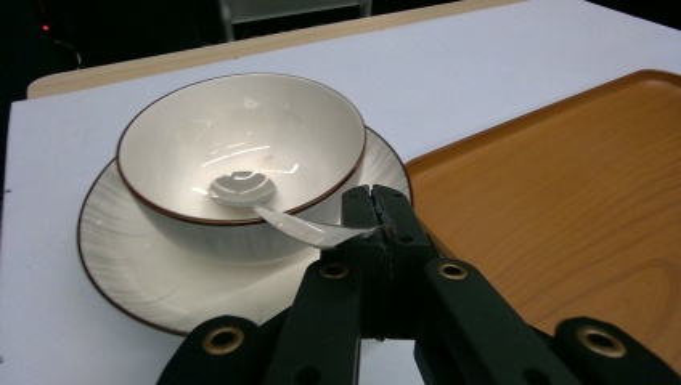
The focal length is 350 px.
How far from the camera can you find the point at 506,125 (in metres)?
0.296

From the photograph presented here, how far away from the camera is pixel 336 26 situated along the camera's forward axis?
1.679ft

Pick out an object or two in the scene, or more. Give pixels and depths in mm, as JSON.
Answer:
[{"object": "tray", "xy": [562, 199], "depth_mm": 246}, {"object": "spoon", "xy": [244, 190], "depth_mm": 203}]

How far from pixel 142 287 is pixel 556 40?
1.781 feet

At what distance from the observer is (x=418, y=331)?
7.8 cm

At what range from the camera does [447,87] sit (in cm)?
36.2

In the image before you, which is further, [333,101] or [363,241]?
[333,101]

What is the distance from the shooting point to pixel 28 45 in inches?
37.40

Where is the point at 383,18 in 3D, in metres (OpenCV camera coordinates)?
(0.066, -0.274, 0.544)

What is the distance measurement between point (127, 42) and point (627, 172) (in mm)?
1488

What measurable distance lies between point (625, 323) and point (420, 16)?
51.1cm

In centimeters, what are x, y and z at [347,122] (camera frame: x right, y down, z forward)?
(0.4, -3.7, 18.3)

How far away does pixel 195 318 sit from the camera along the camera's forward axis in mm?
155

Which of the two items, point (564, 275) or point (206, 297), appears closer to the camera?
point (206, 297)

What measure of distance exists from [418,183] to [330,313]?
202 millimetres

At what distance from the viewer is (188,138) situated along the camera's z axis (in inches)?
7.68

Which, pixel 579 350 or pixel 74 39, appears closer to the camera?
pixel 579 350

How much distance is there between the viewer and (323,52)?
408 millimetres
